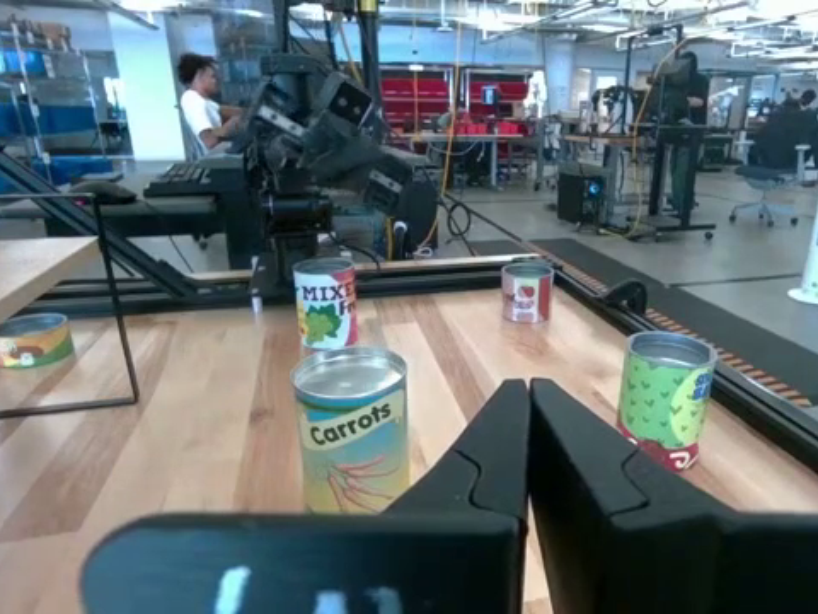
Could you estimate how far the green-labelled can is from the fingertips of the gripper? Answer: about 302 millimetres
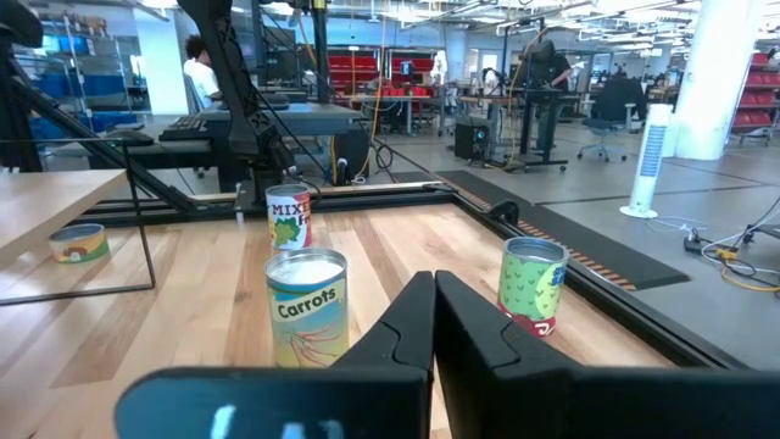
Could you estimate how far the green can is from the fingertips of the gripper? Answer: about 304 millimetres
